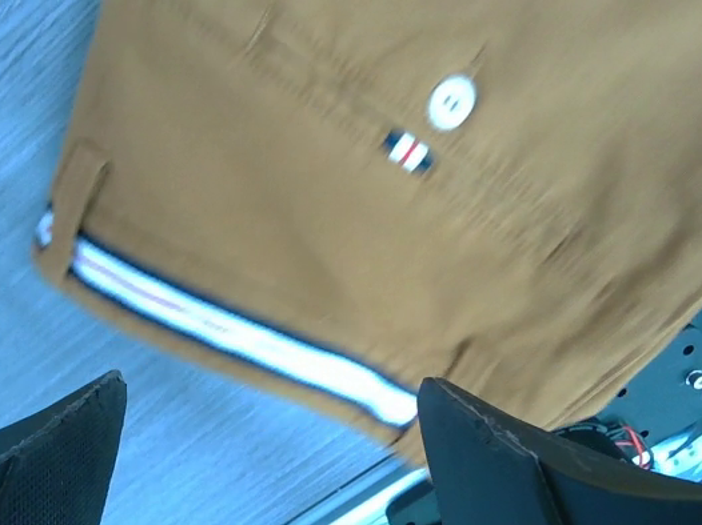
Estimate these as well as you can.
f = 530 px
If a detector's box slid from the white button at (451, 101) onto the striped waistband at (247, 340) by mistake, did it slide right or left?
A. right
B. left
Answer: B
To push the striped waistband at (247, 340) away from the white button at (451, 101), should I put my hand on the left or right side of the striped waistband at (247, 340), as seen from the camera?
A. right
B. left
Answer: A
